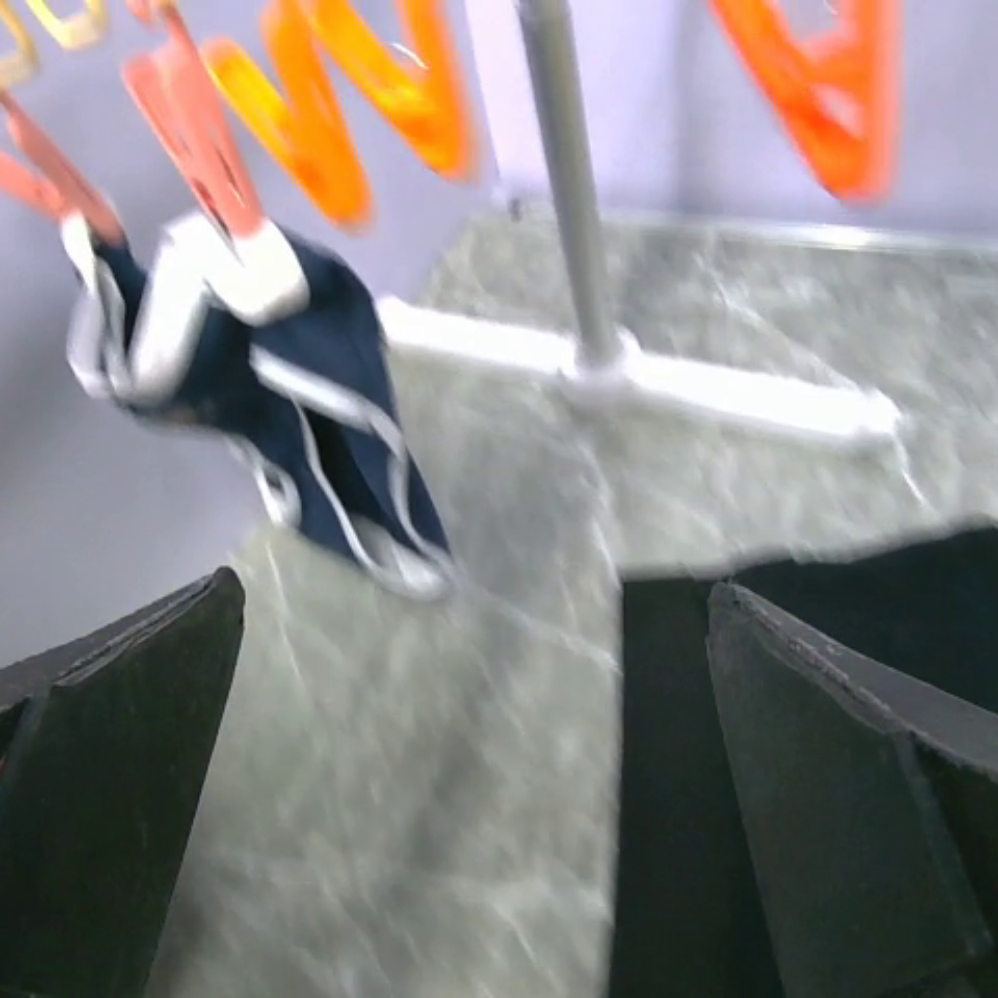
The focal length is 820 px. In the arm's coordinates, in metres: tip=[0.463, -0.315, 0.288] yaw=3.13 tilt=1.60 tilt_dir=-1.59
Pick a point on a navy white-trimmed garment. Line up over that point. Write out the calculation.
Navy white-trimmed garment: at (246, 342)
Going straight down, the gripper lands at: (616, 949)
Error right in the picture ≈ -0.100 m
Error up in the picture ≈ 0.155 m
Picture right, in the arm's axes = (cos(yaw), sin(yaw)) = (cos(3.13), sin(3.13)) = (-1.000, 0.012)
Picture up, in the arm's axes = (-sin(yaw), cos(yaw)) = (-0.012, -1.000)
Move = error right × picture right + error up × picture up = -0.100 × (-1.000, 0.012) + 0.155 × (-0.012, -1.000) = (0.098, -0.156) m
New position = tip + move = (0.463, -0.315) + (0.098, -0.156) = (0.561, -0.471) m
Length of the move = √(0.098² + (-0.156)²) = 0.184 m
Lined up to begin with (within 0.02 m)? 0.184 ≥ 0.02, so no
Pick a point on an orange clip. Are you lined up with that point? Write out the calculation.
Orange clip: at (832, 77)
Going straight down, the gripper lands at: (616, 949)
Error right in the picture ≈ 0.081 m
Error up in the picture ≈ 0.084 m
Picture right, in the arm's axes = (cos(yaw), sin(yaw)) = (cos(3.13), sin(3.13)) = (-1.000, 0.012)
Picture up, in the arm's axes = (-sin(yaw), cos(yaw)) = (-0.012, -1.000)
Move = error right × picture right + error up × picture up = 0.081 × (-1.000, 0.012) + 0.084 × (-0.012, -1.000) = (-0.082, -0.083) m
New position = tip + move = (0.463, -0.315) + (-0.082, -0.083) = (0.381, -0.398) m
Length of the move = √((-0.082)² + (-0.083)²) = 0.117 m
Lined up (within 0.02 m)? 0.117 ≥ 0.02, so no
